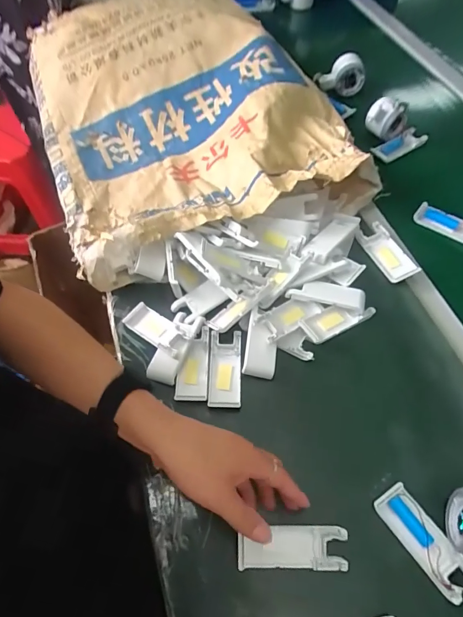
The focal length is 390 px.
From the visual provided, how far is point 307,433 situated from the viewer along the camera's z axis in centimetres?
44.8

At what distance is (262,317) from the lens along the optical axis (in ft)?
1.658

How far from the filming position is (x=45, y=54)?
956mm

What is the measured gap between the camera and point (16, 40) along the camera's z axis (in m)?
1.135

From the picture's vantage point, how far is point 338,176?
60.3 centimetres

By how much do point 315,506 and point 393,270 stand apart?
34.0 centimetres

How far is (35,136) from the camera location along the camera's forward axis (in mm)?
1458

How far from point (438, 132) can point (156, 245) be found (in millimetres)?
596

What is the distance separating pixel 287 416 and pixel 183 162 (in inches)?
19.25

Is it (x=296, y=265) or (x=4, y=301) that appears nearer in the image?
(x=4, y=301)

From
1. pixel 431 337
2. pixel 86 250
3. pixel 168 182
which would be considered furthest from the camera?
pixel 168 182

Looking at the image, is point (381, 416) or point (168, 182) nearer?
point (381, 416)

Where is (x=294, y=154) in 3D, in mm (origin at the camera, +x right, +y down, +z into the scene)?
(97, -238, 636)

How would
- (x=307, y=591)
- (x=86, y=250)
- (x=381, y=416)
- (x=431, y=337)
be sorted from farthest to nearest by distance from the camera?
(x=86, y=250), (x=431, y=337), (x=381, y=416), (x=307, y=591)

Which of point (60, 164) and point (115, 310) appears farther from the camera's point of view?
point (60, 164)

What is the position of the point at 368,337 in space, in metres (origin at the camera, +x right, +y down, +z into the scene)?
(0.178, 0.039, 0.509)

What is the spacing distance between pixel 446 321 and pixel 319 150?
31.7cm

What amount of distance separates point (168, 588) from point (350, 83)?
937 mm

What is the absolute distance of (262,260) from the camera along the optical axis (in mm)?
552

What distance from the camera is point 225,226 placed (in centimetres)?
56.9

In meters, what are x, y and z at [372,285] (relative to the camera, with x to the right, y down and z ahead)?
(0.197, -0.030, 0.559)

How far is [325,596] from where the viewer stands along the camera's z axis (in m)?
0.348

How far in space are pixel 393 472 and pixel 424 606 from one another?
0.121m
